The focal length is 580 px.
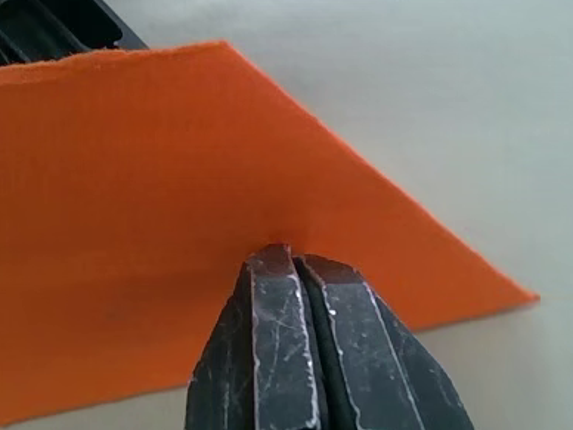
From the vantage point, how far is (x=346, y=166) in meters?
0.103

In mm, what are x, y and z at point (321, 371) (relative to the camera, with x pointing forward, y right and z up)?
(66, 4, -18)

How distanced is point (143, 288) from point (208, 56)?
1.77 inches

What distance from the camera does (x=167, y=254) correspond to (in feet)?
0.338

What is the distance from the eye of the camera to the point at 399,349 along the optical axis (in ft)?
0.231

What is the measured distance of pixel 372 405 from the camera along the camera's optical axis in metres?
0.062

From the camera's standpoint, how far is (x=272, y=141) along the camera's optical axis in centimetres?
9.5

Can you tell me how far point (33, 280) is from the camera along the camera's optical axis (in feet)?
0.321

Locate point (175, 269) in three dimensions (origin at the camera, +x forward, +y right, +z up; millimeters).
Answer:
(105, -20, -10)

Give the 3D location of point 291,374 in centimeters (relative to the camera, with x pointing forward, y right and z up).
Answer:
(6.4, 0.1, -1.7)

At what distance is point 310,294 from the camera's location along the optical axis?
7.9 cm

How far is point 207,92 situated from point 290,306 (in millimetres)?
35

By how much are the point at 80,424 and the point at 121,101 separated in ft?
0.232

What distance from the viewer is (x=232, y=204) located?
101 millimetres

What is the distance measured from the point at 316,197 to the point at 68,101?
0.147ft

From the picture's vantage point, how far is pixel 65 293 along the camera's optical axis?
10.1 centimetres

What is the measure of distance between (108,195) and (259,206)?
0.085ft
